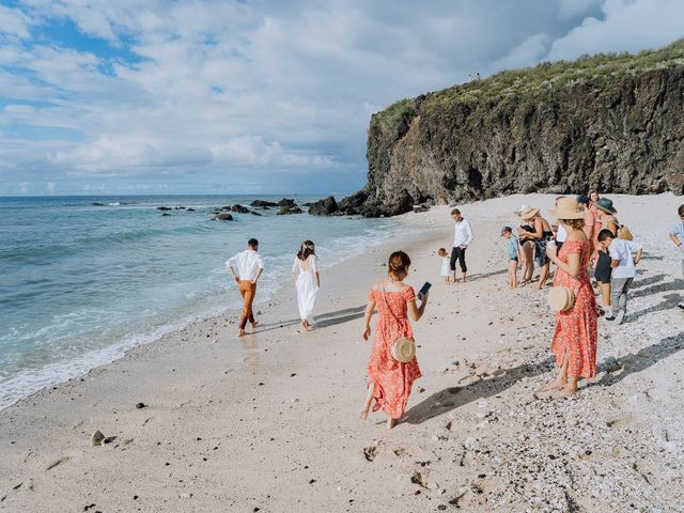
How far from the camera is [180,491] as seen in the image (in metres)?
4.09

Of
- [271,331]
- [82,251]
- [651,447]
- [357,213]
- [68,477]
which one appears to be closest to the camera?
[651,447]

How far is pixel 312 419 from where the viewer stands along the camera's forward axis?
5172mm

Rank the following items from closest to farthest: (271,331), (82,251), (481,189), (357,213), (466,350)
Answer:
(466,350), (271,331), (82,251), (481,189), (357,213)

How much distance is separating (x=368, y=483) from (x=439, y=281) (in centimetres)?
895

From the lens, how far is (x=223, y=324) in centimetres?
987

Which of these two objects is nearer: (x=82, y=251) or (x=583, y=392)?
(x=583, y=392)

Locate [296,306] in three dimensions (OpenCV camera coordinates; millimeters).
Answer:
(-1165, 1274, 11281)

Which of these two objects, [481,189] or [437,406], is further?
[481,189]

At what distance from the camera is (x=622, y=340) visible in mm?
6117

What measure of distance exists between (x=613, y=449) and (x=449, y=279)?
8223mm

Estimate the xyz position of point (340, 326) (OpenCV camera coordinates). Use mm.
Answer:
(-34, 1468, 9227)

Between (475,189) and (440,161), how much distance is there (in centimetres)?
419

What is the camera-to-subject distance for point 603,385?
4934 mm

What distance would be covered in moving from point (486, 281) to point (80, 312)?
1041 cm

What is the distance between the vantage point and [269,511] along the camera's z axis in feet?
12.1

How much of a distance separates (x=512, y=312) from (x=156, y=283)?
11.2m

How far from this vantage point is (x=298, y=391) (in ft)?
19.9

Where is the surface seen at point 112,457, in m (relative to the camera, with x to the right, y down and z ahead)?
(-2.48, 2.18, 4.76)

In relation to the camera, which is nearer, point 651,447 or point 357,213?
point 651,447

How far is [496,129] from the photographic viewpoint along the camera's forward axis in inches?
1444

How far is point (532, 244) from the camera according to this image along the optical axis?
10305 mm

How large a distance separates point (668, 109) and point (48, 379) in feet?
111
